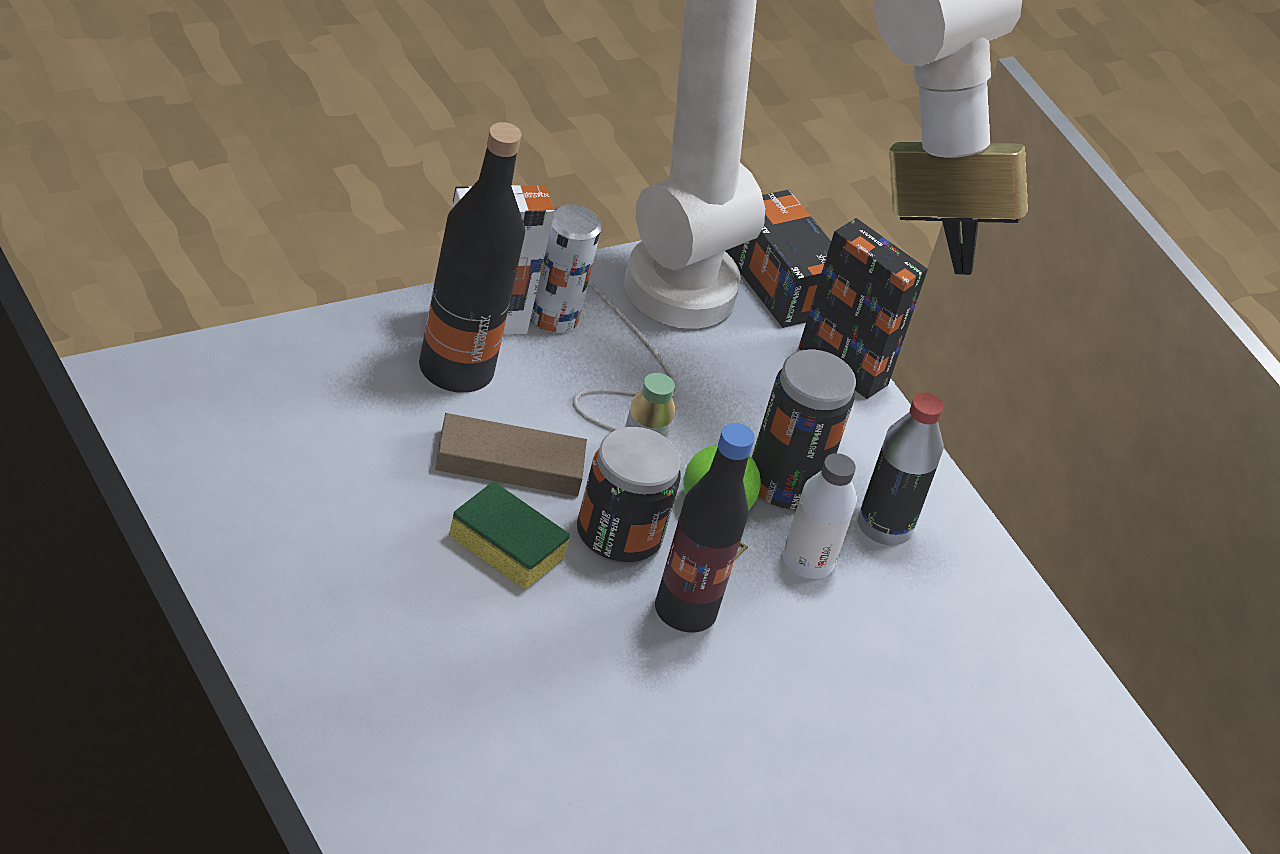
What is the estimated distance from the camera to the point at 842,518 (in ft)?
9.672

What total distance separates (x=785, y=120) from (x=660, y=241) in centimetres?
161.5

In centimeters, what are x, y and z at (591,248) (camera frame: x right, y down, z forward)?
(-4.8, -17.7, 310.8)

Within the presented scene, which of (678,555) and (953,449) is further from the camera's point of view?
(953,449)

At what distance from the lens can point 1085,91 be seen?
4.957 metres

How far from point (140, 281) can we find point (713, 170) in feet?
4.371

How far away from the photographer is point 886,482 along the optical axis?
118.31 inches

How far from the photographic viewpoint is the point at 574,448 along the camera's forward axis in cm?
303.0

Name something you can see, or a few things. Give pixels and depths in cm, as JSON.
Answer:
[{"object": "jar", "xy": [802, 423], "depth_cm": 297.7}]

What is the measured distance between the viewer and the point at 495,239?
9.718ft

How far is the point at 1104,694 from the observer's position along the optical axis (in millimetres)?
2965

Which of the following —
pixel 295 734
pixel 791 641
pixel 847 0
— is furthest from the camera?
pixel 847 0

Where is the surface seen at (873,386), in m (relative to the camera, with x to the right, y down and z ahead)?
(0.238, -0.041, 3.191)

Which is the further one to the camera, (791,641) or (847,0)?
(847,0)

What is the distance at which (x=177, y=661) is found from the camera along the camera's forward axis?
83.66 inches

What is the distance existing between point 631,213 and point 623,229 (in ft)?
0.131

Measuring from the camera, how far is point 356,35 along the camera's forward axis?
4.700m

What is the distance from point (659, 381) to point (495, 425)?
16.5 cm
